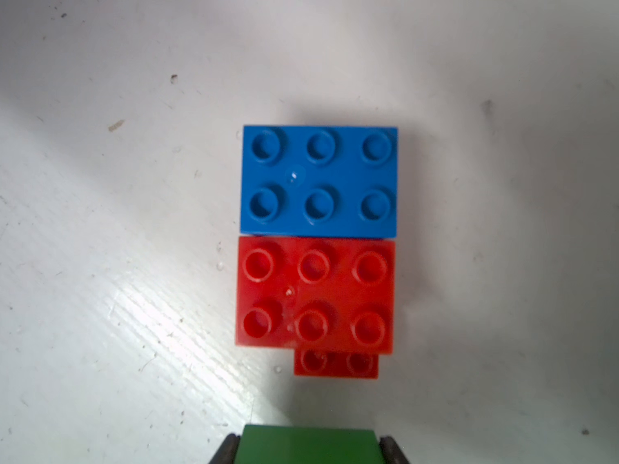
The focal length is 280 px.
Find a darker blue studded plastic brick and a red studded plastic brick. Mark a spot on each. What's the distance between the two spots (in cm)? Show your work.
Darker blue studded plastic brick: pixel (318, 179), depth ≈ 8.6 cm
Red studded plastic brick: pixel (315, 286), depth ≈ 8.7 cm
Difference in the image plane ≈ 3.2 cm
Depth difference = 8.7 - 8.6 = 0.1 cm
Straight-line distance = √(difference in the image plane² + depth difference²) = √(3.2² + 0.1²) = 3.2 cm
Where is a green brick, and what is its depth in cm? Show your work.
Location: (286, 458)
Edge pixels: (235, 457), (382, 457)
Span in the image = 382 - 235 = 147 px
Real span ≈ 4.0 cm
Distance = focal length · real span / span in the image = 280 · 4.0 / 147 = 7.6 cm
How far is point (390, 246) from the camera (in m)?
0.086
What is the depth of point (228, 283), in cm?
11.5
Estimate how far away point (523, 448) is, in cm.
12.0
